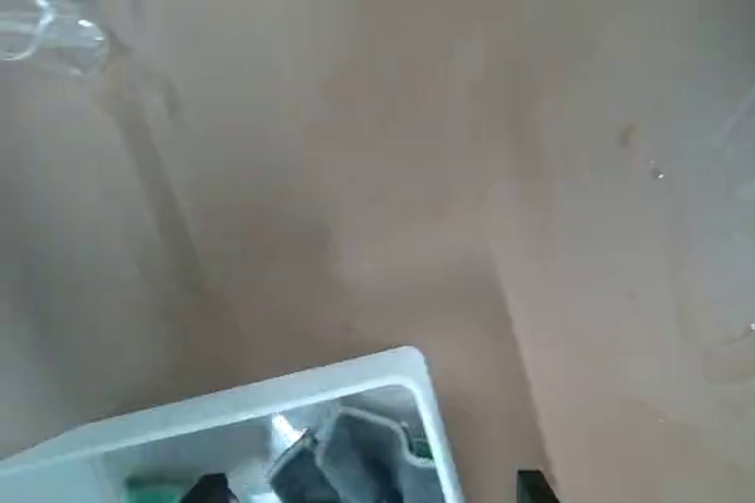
Where's the dark grey cloth at (350, 480) relative to the claw, left or right?

Left

Along the gripper's forward direction, how far do the fingertips have left to the dark grey cloth at (350, 480)? I need it in metres.

Roughly 0.185 m

Should the arm shift up or down, in the image from its camera, to be aimed at the dark grey cloth at (350, 480)?

Down

